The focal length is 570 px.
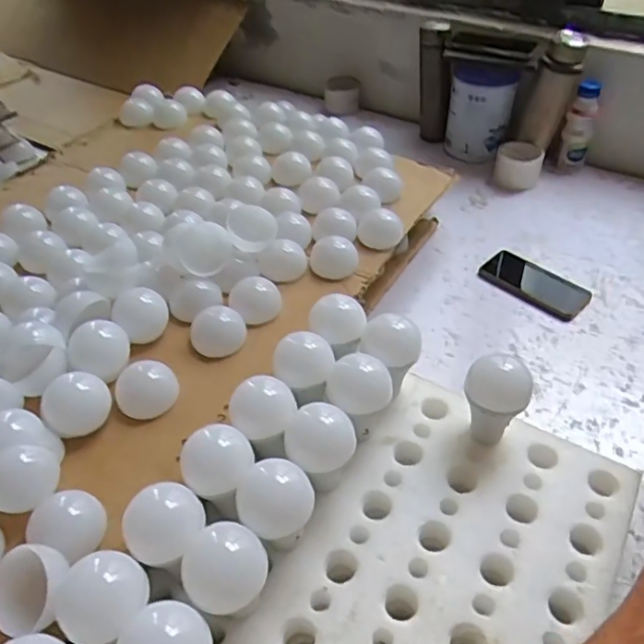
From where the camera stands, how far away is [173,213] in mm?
866

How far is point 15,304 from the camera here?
718 mm

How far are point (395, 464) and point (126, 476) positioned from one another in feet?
0.894

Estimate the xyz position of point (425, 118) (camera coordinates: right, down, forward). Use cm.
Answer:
(22.7, -44.6, 125.1)

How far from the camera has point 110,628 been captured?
419 millimetres

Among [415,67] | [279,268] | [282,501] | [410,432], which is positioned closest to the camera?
[282,501]

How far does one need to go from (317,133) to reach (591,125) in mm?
537

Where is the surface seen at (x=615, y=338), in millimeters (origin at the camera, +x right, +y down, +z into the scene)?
(435, 24, 845)

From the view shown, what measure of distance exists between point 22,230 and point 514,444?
0.726 metres

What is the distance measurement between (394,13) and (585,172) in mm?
565

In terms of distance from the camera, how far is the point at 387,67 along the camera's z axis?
1330 mm

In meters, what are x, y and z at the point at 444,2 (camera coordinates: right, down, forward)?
(0.269, -0.704, 1.258)

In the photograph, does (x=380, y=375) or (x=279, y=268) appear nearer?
(x=380, y=375)

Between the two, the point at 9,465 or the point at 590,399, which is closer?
the point at 9,465

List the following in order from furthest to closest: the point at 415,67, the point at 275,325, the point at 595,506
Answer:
the point at 415,67 → the point at 275,325 → the point at 595,506

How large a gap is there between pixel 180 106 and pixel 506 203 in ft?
2.228

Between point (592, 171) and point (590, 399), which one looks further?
point (592, 171)

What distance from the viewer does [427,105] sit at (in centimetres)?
123.5

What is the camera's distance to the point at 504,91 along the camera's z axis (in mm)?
1119

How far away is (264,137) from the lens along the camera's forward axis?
1.058 meters

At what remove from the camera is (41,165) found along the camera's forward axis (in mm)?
1028

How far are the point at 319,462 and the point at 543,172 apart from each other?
3.005 ft

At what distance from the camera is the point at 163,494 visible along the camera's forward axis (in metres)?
0.486
